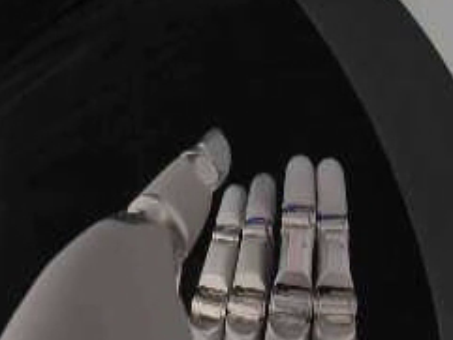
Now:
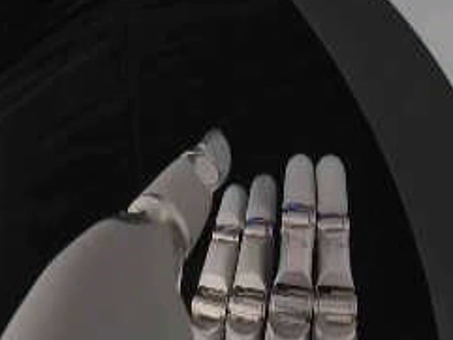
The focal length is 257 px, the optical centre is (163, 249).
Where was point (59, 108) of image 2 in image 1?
[59, 100]
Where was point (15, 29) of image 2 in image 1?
[14, 24]
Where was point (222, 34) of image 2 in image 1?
[220, 24]
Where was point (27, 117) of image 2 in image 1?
[27, 111]
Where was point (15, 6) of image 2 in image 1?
[14, 2]
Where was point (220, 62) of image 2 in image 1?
[219, 52]
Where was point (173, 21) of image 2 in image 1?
[171, 13]
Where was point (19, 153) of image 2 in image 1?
[20, 146]
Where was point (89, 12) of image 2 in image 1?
[87, 5]
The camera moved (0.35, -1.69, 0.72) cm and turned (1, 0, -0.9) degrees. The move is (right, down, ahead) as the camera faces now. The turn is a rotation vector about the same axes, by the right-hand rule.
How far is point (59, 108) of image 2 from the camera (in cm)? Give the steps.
In image 1: (59, 100)
Lens distortion: too large to triangulate
Estimated depth ≈ 89.4 cm
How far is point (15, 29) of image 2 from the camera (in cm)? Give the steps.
In image 1: (14, 24)
Lens distortion: too large to triangulate
Estimated depth ≈ 104.9 cm
